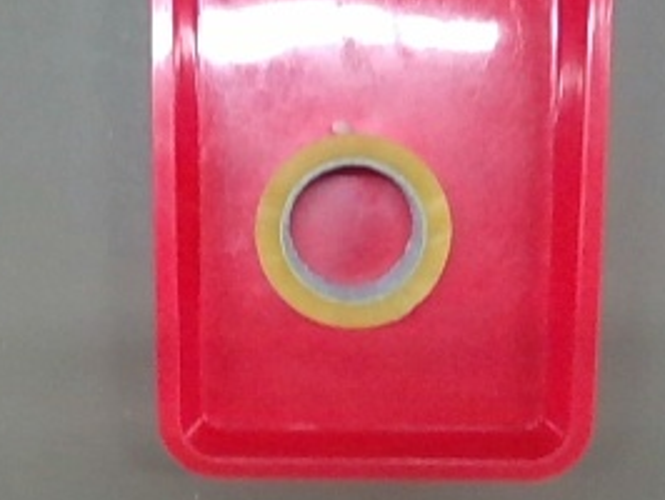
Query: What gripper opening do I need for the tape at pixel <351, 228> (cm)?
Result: The width of the tape at pixel <351, 228> is 11.7 cm.
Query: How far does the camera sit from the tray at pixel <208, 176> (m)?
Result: The camera sees the tray at pixel <208, 176> at a depth of 0.594 m.
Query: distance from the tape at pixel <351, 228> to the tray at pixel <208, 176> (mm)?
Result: In the real scene, the tape at pixel <351, 228> and the tray at pixel <208, 176> are separated by 93 mm, point to point.
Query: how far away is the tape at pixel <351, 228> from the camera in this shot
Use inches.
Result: Measured from the camera, the tape at pixel <351, 228> is 23.5 in away.
